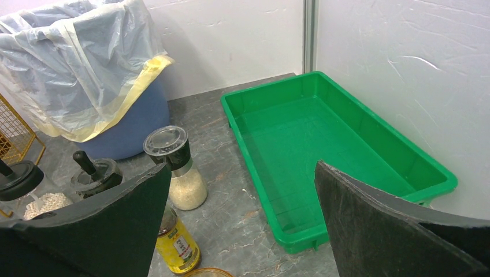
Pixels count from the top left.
If objects in the photo were listed from top to bottom, which of the jar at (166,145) or the bottle at (177,248) would come earlier?
A) the jar
B) the bottle
A

In OpenGL-style texture coordinates with v = 0 at the bottom of the image, which has the smaller v, the bottle at (177,248) or the jar?
A) the jar
B) the bottle
B

Cutting the print down the middle and keeping only the right piece, would you still have most of the jar?
A) no
B) yes
A

Would a gripper starting at the left edge of the image have less or more risk of hitting the jar than one at the right edge?
A) less
B) more
B

